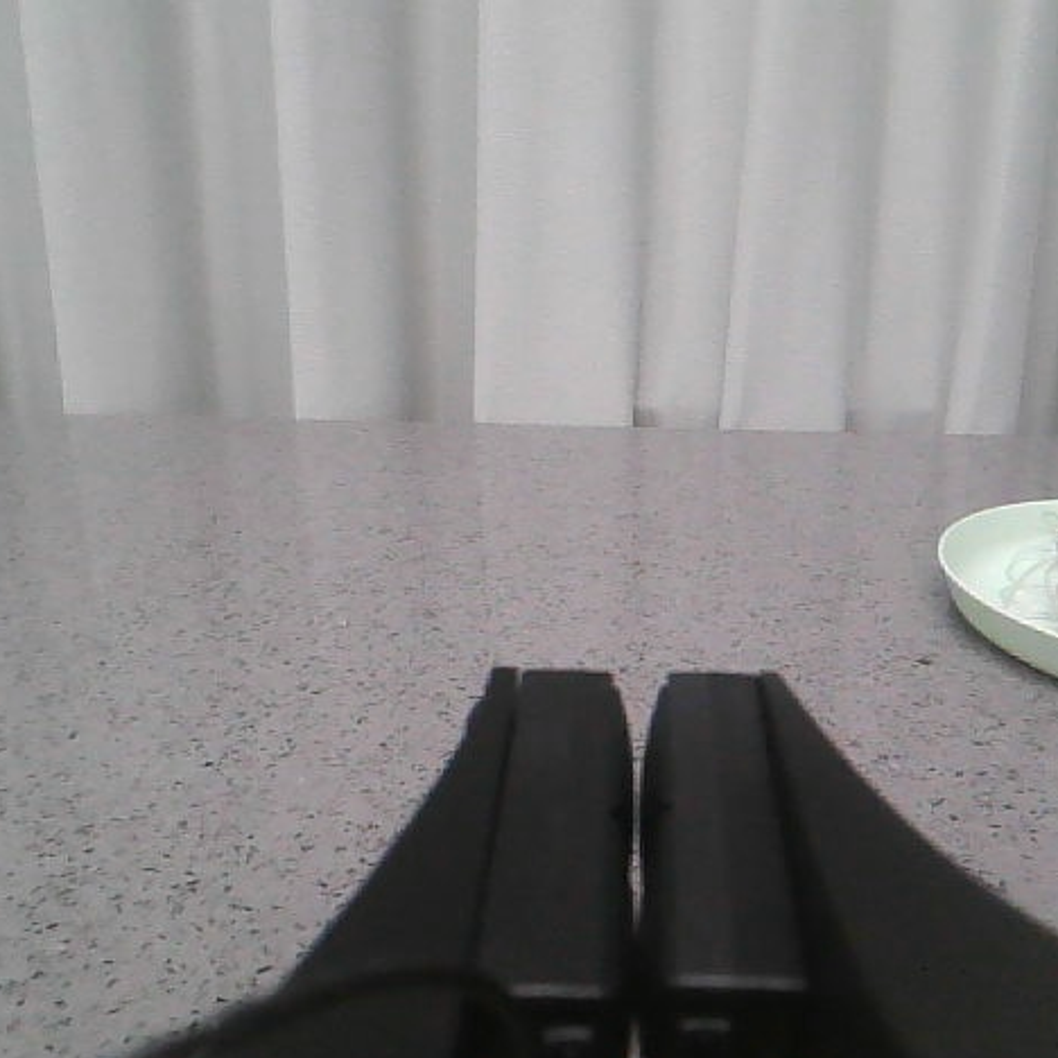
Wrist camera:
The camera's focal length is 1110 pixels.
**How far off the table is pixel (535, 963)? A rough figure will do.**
~12 centimeters.

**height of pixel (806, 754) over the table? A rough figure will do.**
~12 centimeters.

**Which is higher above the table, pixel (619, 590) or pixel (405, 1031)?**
Pixel (405, 1031).

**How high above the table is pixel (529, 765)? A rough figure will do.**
~12 centimeters.

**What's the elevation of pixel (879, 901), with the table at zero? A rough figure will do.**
~12 centimeters.

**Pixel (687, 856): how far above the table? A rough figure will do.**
~12 centimeters.

